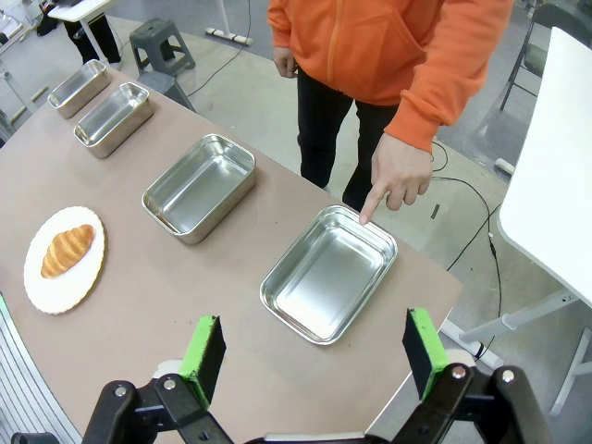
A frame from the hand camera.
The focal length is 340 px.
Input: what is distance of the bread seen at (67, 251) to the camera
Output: I'd say 0.511 m.
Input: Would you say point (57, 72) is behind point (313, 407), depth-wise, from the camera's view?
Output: Yes
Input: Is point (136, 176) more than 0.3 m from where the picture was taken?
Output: Yes
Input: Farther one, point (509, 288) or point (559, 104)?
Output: It would be point (509, 288).
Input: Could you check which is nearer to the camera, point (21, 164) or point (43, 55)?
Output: Point (21, 164) is closer to the camera.
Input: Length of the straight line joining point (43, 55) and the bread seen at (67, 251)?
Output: I get 3.665 m.
